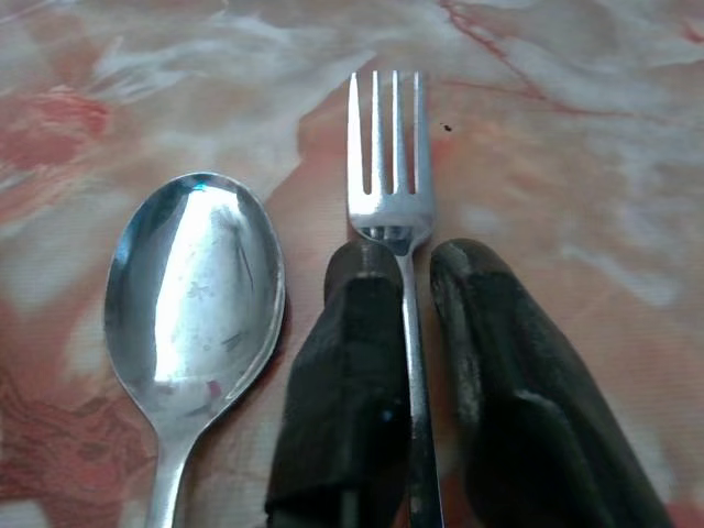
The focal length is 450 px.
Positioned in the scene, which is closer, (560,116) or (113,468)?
(113,468)

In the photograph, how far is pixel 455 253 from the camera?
0.100 metres

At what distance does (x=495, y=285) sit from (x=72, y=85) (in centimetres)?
17.2

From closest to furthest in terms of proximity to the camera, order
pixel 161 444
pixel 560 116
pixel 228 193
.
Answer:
pixel 161 444, pixel 228 193, pixel 560 116

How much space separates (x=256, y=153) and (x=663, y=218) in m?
0.129

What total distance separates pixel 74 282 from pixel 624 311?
0.145 m

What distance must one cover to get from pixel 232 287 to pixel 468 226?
0.070 metres

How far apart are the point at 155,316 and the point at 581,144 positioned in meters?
0.146

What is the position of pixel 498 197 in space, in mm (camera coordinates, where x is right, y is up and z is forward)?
(46, 19, 136)

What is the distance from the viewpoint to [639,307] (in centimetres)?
11.4

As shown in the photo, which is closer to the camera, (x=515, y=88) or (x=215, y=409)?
(x=215, y=409)

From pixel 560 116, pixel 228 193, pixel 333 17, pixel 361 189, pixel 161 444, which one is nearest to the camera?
pixel 161 444

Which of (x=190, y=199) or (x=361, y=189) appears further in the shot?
(x=361, y=189)

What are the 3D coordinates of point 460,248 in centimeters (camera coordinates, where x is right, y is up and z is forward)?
(2.6, 0.3, 10.4)

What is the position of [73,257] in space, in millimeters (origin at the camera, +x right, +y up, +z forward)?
(-76, 0, 119)

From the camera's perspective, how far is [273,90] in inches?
6.48

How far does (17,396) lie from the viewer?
98mm

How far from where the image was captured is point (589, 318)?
0.365 ft

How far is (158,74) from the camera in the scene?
0.557ft

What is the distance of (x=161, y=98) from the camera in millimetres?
161

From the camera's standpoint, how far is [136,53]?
0.178 metres

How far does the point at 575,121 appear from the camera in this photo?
15.9 cm

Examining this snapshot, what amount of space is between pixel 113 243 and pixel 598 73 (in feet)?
0.629
